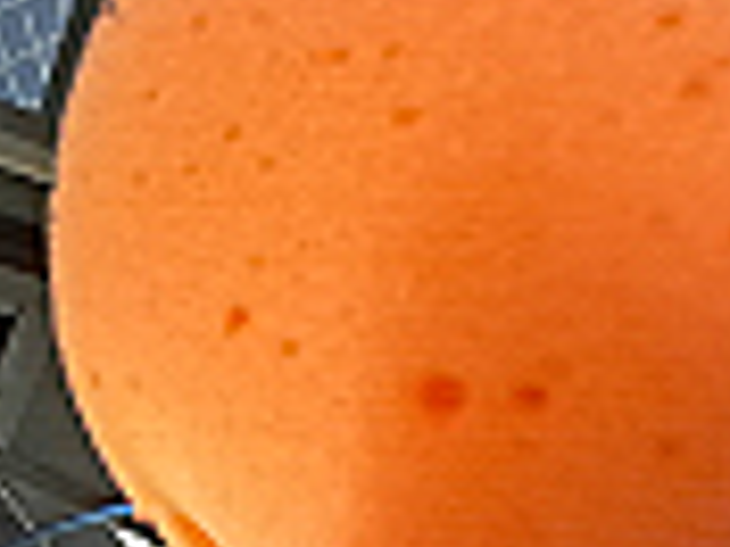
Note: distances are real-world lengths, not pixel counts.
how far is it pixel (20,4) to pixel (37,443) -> About 640 millimetres.
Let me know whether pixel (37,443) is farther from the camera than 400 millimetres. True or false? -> False.
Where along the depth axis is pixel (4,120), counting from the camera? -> About 238 millimetres.
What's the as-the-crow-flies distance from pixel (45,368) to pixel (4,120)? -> About 89 millimetres.
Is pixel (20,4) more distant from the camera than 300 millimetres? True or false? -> True.
